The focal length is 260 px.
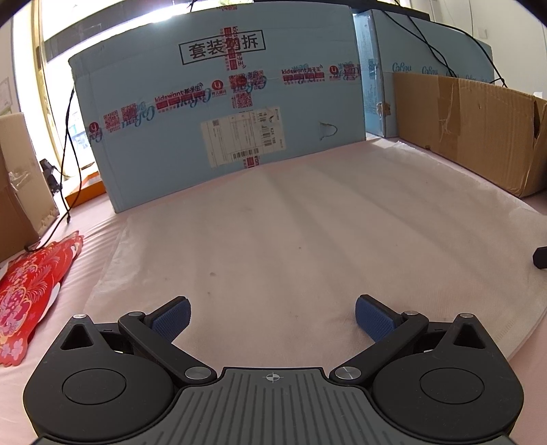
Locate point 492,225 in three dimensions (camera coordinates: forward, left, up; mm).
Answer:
(187, -220, 12)

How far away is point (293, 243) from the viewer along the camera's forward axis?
0.725ft

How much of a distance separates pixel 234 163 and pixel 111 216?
0.720 ft

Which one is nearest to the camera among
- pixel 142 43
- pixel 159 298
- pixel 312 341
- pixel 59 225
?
pixel 312 341

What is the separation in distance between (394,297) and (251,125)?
325mm

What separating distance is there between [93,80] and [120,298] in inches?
12.27

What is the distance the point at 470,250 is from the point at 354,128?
0.332 m

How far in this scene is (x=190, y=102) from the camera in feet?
1.055

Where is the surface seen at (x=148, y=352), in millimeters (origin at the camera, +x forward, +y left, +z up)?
(67, 40, -36)

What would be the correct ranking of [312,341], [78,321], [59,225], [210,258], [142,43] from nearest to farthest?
[78,321] → [312,341] → [210,258] → [142,43] → [59,225]

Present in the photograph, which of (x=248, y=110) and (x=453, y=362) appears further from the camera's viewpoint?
(x=248, y=110)

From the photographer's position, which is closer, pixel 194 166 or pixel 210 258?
pixel 210 258

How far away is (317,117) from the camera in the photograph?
1.297 ft

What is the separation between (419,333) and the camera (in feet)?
0.251

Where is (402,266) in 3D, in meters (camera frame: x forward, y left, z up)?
(0.174, -0.096, -0.022)

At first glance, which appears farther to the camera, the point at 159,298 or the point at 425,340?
the point at 159,298

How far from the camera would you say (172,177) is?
365 mm

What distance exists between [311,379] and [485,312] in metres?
0.145

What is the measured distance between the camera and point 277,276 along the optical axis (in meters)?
0.190

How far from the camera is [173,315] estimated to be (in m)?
0.115

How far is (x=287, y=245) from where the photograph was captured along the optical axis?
8.60 inches

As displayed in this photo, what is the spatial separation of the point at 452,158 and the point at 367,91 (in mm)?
235

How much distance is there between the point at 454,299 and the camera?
136 millimetres
